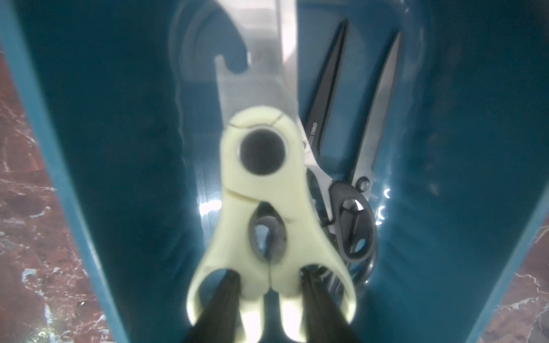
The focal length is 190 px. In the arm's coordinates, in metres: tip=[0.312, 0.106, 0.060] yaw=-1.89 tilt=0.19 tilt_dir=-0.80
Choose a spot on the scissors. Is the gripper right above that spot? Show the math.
Scissors: pixel (351, 220)
Where the gripper would land: (271, 279)
Offset right in the image ≈ 0.056 m
Offset up in the image ≈ 0.008 m
Image right, in the arm's axes = (cos(yaw), sin(yaw)) = (cos(-1.89), sin(-1.89)) = (-0.314, -0.949)
Image up, in the arm's axes = (-sin(yaw), cos(yaw)) = (0.949, -0.314)
Move = offset right × image right + offset up × image up = 0.056 × (-0.314, -0.949) + 0.008 × (0.949, -0.314) = (-0.010, -0.056) m
Goal = tip + move = (0.312, 0.106) + (-0.010, -0.056) = (0.302, 0.050) m
Length of the move = √((-0.010)² + (-0.056)²) = 0.057 m
Lined up (within 0.02 m)? 0.057 ≥ 0.02, so no
